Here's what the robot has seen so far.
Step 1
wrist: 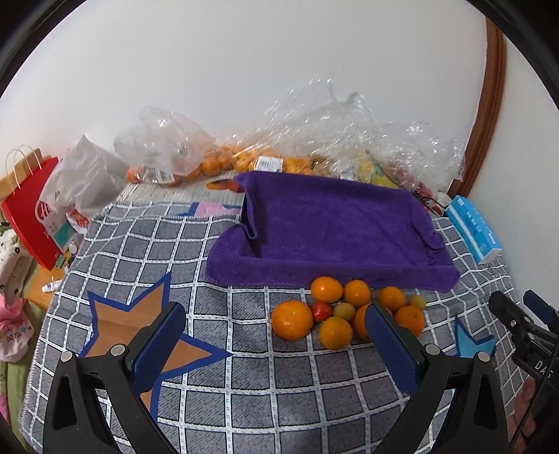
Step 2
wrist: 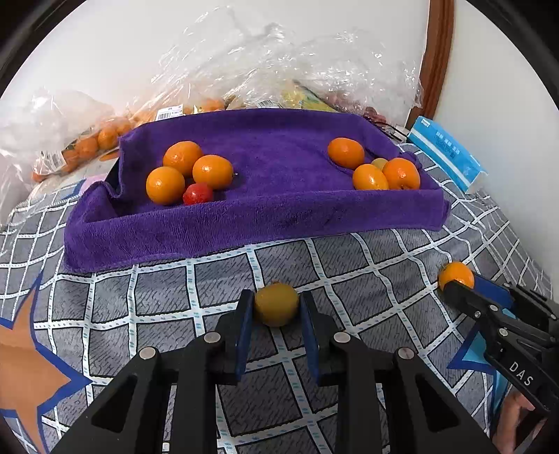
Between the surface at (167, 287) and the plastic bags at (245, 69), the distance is 35.5 cm.
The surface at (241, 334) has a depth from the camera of 8.1 cm.
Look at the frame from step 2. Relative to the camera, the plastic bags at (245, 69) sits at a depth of 27.3 cm.
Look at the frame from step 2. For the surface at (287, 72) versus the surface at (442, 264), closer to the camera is the surface at (442, 264).
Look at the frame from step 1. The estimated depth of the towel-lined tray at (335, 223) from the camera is 33.7 cm.
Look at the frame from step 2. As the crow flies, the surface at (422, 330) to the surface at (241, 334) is 12.4 cm.
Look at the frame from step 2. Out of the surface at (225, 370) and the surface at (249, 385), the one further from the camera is the surface at (249, 385).
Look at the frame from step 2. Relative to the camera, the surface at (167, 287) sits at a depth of 12.3 cm.
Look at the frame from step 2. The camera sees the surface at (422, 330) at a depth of 11.5 cm.
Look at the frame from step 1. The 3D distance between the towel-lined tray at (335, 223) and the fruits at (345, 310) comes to 16.1 cm.
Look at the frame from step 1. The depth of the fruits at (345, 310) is 21.5 cm.
